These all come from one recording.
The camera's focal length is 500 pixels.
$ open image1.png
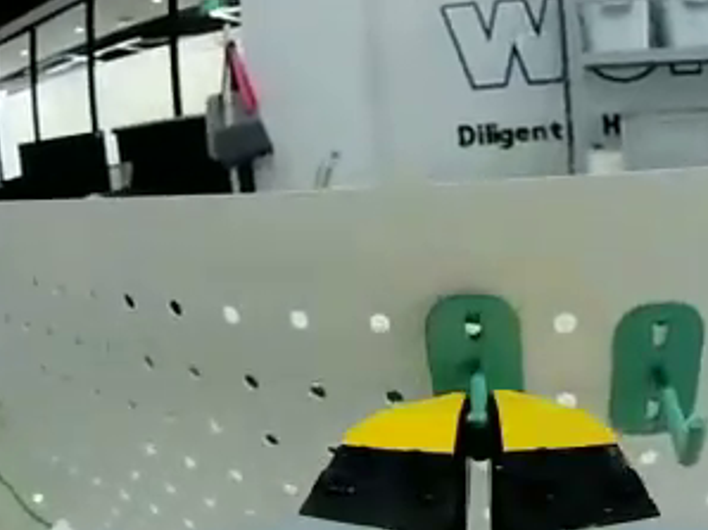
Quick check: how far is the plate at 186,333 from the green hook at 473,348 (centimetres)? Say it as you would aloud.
Ten centimetres

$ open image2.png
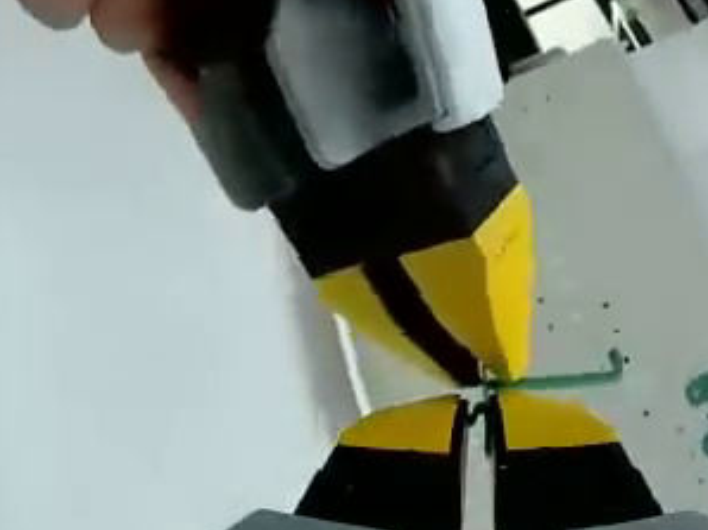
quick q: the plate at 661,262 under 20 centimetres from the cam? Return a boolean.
False

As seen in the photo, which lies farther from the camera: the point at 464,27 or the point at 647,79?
The point at 647,79

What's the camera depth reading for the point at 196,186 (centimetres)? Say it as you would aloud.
Forty-one centimetres

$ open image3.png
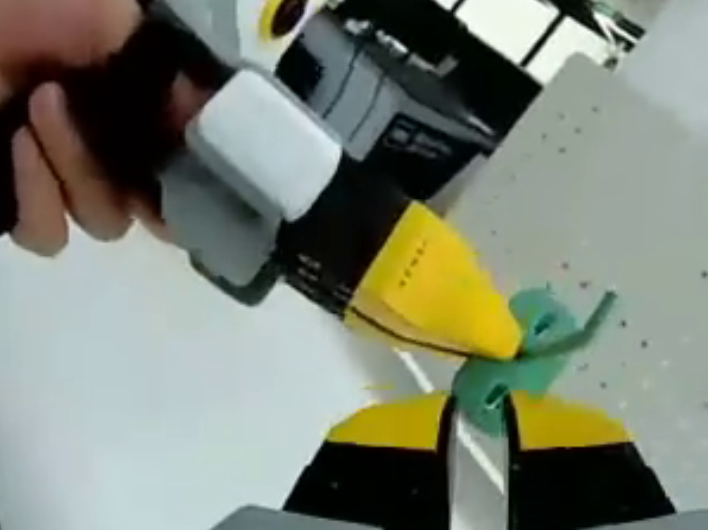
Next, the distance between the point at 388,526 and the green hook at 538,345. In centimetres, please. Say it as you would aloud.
Eight centimetres

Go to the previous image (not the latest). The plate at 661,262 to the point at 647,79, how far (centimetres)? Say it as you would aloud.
Two hundred fifty-one centimetres

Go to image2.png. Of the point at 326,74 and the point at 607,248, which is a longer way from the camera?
The point at 607,248

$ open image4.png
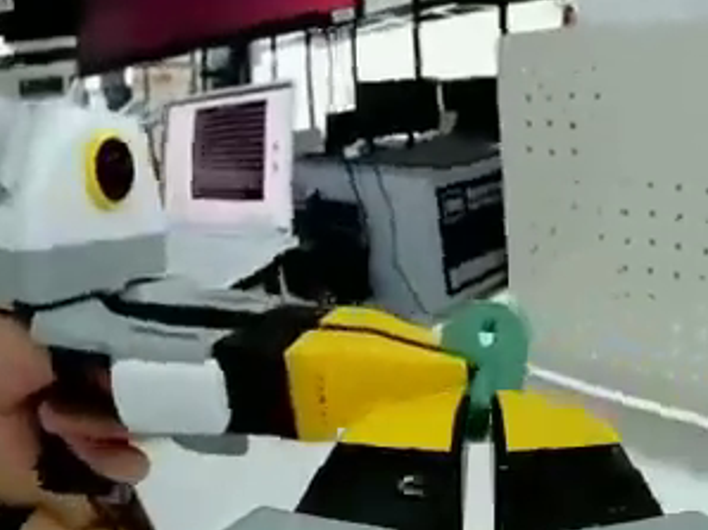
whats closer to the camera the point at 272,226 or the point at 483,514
The point at 483,514

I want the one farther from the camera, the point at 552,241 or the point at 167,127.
The point at 167,127

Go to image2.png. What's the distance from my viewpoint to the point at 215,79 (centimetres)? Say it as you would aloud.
Ten centimetres

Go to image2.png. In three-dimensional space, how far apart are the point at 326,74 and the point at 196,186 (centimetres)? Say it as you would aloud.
Thirty-five centimetres

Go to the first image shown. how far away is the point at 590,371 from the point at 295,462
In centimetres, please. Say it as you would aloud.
Eleven centimetres

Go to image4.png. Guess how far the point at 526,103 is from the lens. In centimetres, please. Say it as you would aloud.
Forty-four centimetres

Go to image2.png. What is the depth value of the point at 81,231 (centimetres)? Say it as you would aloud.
Twenty-nine centimetres

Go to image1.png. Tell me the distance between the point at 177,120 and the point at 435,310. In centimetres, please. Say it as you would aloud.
Three hundred sixty centimetres

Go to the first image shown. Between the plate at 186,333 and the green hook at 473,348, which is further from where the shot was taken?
The plate

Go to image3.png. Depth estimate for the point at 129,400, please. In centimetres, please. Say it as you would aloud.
Thirty-two centimetres

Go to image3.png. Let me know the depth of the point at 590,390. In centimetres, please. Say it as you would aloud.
Forty centimetres

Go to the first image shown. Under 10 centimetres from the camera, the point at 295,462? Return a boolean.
False

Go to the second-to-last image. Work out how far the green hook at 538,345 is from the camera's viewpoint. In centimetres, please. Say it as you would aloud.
Thirteen centimetres

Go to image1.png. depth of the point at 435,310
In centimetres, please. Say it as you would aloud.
Thirteen centimetres

